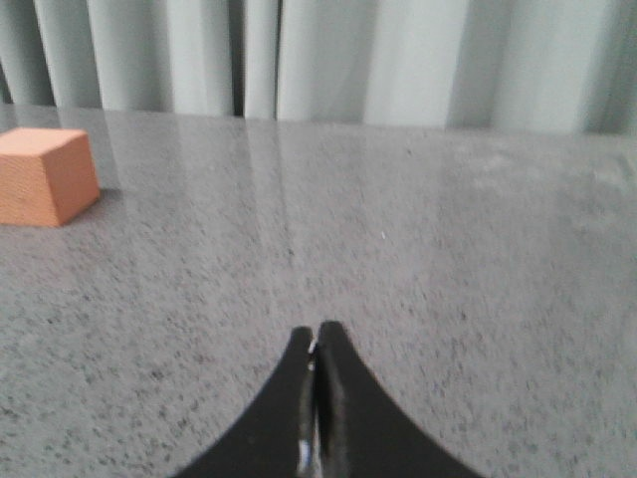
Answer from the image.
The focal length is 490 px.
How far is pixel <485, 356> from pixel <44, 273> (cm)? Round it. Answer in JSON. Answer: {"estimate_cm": 28}
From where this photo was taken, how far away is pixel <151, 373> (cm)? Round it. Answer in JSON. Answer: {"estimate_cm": 24}
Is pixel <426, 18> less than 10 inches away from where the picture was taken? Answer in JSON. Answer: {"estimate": false}
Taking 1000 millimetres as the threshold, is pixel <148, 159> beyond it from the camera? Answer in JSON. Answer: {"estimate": false}
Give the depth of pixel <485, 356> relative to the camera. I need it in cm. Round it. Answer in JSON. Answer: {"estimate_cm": 26}
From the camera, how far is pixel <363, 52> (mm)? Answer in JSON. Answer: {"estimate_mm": 640}
